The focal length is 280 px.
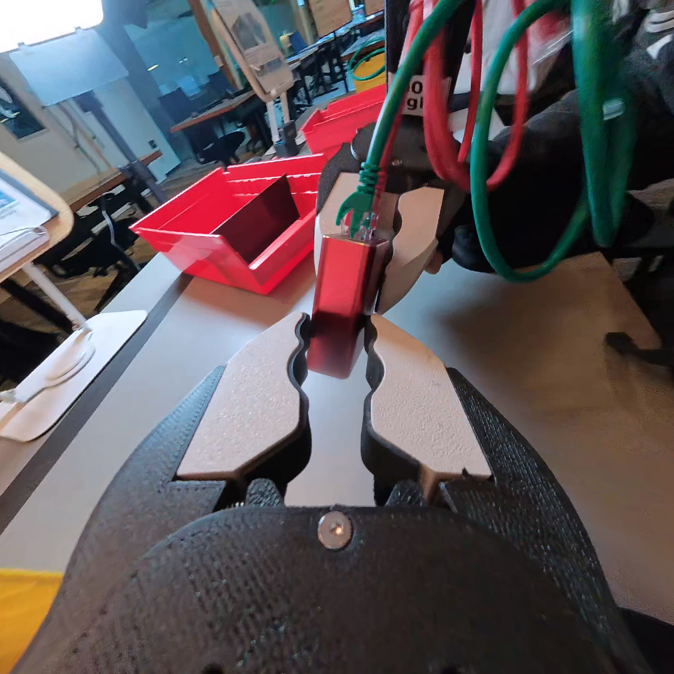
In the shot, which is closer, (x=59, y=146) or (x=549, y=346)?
(x=549, y=346)

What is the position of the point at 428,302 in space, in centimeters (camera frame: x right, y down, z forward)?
(9.7, -3.7, 30.0)

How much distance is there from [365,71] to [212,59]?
507.5 cm

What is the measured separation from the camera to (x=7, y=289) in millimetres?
1416

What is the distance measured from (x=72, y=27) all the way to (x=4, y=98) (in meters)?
5.09

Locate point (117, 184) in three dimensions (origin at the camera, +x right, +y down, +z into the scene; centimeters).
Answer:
(-126.2, -87.7, 162.3)

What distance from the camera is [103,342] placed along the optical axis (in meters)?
0.45

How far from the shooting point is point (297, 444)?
0.233 ft

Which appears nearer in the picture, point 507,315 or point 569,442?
point 569,442

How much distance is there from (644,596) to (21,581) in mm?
307

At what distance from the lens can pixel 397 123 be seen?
119mm

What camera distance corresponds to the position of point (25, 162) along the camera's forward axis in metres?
3.57

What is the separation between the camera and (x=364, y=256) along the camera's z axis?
0.11 meters

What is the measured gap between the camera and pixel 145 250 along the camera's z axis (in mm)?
2901

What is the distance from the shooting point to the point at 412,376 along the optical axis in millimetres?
90

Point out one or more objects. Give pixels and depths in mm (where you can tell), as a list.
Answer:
- grey table (474, 347): 249 mm
- red cord (441, 109)
- open red bin (225, 233)
- green ethernet plug (364, 215): 119 mm
- small red metal switch (343, 310): 124 mm

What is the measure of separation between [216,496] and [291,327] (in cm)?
6.6

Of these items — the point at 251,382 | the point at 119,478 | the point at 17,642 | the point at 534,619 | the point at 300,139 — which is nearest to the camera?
the point at 534,619
